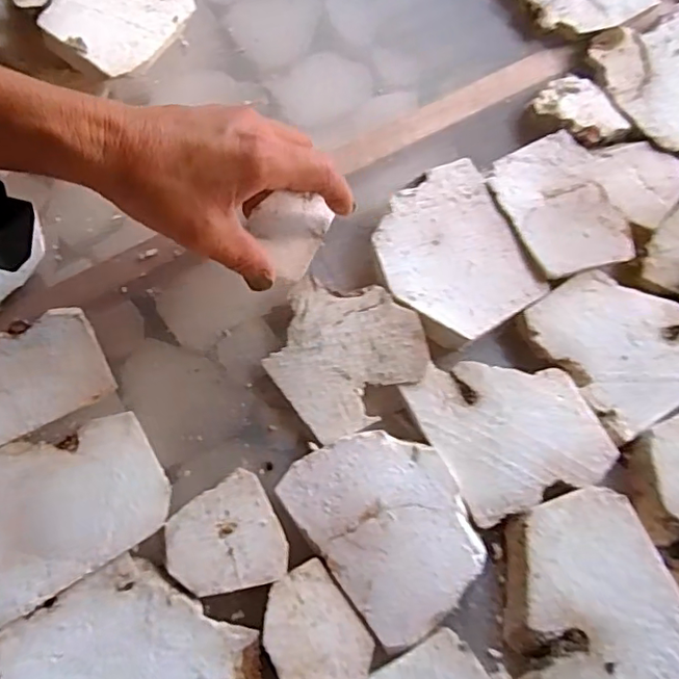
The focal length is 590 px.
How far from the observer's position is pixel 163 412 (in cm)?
37.3

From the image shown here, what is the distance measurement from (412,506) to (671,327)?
20.3 cm

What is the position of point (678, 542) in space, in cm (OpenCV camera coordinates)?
(18.4, 11.2, 36.8)

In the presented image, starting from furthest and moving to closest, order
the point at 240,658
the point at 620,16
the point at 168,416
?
the point at 620,16 → the point at 168,416 → the point at 240,658

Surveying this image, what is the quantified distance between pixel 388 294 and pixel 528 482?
0.436 ft

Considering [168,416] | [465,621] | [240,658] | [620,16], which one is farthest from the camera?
[620,16]

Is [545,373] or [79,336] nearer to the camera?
[79,336]

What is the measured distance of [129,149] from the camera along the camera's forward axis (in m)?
0.248

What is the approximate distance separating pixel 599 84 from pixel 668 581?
1.049 feet

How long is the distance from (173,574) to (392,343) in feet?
0.586

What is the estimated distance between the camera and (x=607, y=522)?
1.171 ft

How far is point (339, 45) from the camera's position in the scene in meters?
0.493

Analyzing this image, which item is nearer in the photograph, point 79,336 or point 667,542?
point 79,336

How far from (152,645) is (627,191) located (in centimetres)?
40.3

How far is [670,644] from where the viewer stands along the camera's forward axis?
339 millimetres

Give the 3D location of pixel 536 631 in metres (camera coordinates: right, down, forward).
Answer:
(0.097, 0.150, 0.333)

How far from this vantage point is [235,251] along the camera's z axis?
0.291 meters

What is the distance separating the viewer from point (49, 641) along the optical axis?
0.280 meters

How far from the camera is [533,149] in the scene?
1.363ft

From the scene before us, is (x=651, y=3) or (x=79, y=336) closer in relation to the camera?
(x=79, y=336)

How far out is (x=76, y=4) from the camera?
354 mm

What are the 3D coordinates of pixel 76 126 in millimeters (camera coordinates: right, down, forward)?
(-115, -93, 237)

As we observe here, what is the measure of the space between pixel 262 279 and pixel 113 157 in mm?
102
